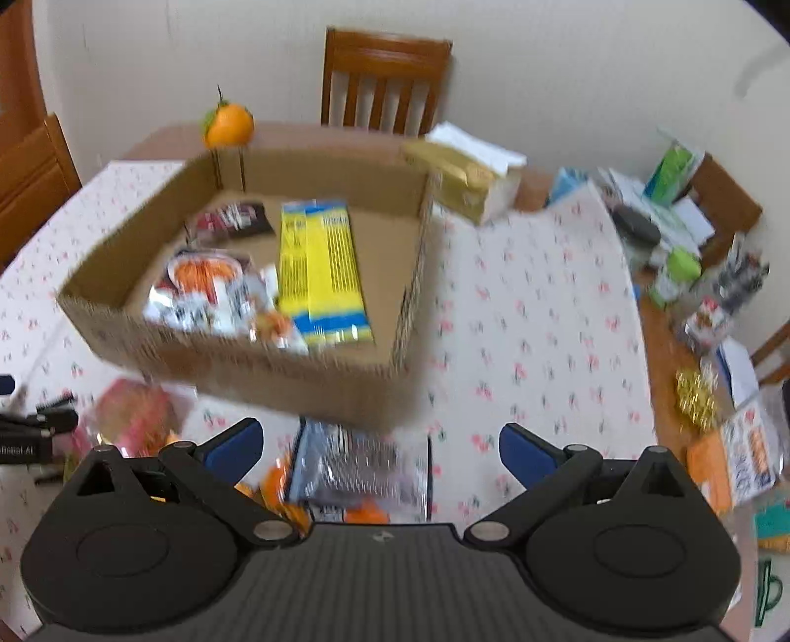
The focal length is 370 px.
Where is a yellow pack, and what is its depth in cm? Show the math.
Location: (319, 275)
Edge pixels: (279, 281), (356, 265)
Apparent span = √((356 - 279)² + (281 - 265)²) = 79 px
Physical span ≈ 6.4 cm
Distance = focal length × physical span / apparent span = 370 × 6.4 / 79 = 30.0 cm
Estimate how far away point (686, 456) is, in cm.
25.3
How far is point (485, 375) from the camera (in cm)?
28.8
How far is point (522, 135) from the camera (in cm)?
106.5
